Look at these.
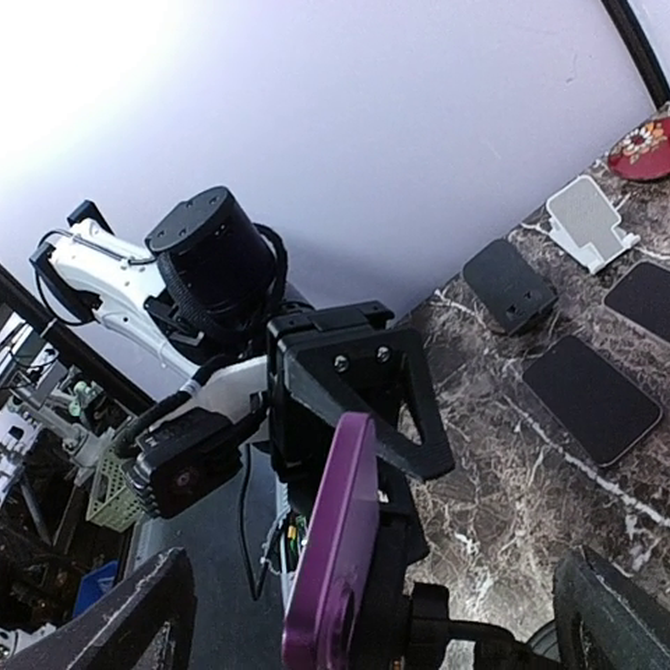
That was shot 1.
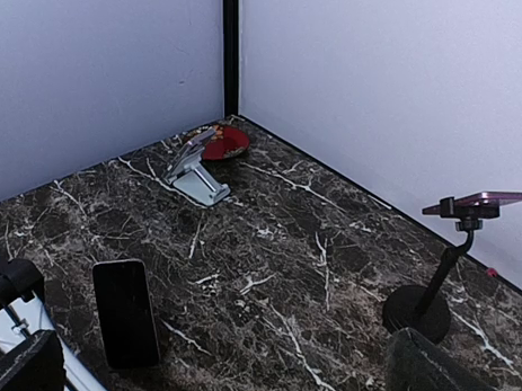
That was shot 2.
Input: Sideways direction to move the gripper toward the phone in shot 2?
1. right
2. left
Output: 2.
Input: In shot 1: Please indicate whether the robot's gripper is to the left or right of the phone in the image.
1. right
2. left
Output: 2.
